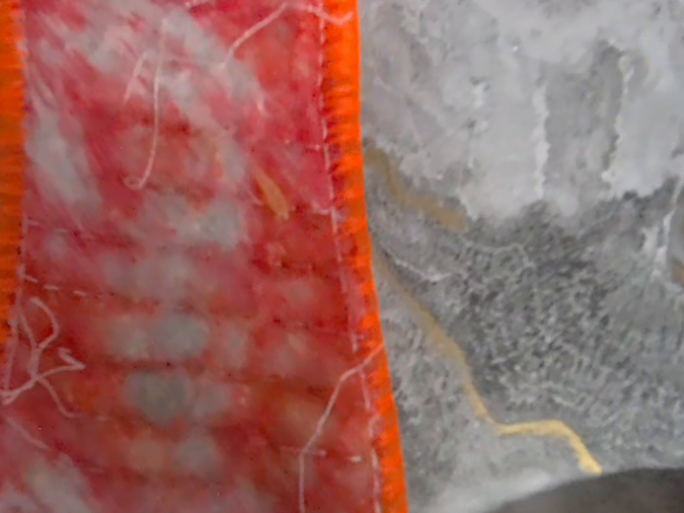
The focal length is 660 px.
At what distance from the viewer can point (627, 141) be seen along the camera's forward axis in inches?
4.57

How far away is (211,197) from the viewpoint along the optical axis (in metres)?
0.108

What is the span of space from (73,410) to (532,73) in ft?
0.299

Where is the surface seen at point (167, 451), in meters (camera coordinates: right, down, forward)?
(-0.030, 0.031, 0.107)

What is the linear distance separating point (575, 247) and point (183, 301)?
0.065 meters

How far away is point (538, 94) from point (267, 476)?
2.87 inches

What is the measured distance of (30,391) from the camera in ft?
0.344

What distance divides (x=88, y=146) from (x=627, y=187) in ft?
0.286

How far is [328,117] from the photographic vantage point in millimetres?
109

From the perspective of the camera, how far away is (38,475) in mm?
105

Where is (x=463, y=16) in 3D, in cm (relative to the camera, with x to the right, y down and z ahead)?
(1.8, -3.4, 11.4)

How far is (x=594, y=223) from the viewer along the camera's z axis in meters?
0.116

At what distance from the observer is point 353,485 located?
4.28 inches

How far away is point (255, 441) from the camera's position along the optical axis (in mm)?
108

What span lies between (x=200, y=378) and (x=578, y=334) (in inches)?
2.50

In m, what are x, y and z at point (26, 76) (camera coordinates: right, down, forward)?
(-0.051, -0.027, 0.105)

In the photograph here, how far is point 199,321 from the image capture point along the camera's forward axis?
0.108 metres
